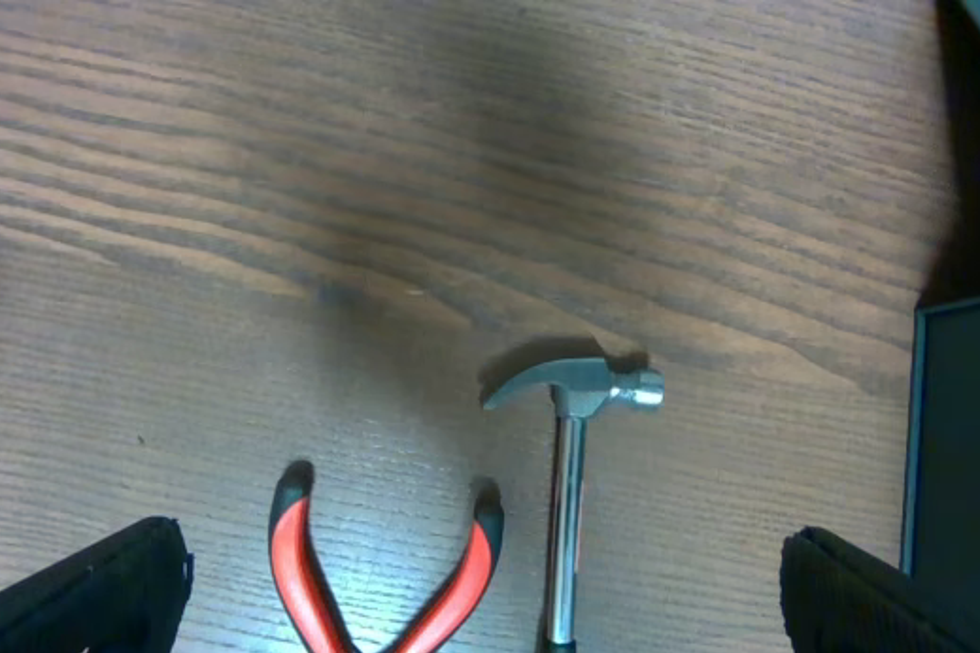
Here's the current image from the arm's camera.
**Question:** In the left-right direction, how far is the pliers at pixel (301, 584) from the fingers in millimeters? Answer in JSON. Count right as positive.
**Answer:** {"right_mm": -63}

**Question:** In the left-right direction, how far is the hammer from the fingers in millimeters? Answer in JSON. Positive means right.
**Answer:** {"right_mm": 37}

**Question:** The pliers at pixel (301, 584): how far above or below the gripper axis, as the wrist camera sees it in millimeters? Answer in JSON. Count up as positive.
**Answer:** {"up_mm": -95}

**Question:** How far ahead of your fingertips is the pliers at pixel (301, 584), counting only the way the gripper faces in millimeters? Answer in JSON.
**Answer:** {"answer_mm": 81}

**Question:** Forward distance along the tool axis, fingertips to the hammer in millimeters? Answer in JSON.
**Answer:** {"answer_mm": 127}

